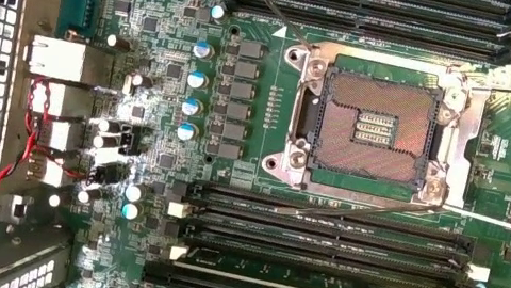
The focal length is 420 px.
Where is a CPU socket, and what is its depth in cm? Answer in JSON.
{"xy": [359, 126], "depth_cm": 21.3}
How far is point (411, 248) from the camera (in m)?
0.213
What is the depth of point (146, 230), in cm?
22.0
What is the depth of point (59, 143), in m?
0.203
